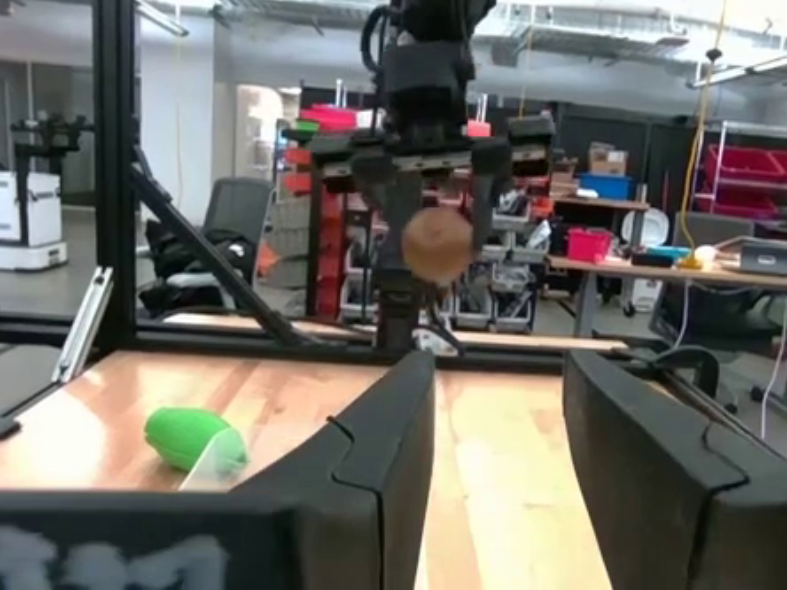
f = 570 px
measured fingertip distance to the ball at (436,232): 28.4 cm
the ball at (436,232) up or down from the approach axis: down
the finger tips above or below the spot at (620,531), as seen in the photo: above
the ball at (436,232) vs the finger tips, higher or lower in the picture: higher
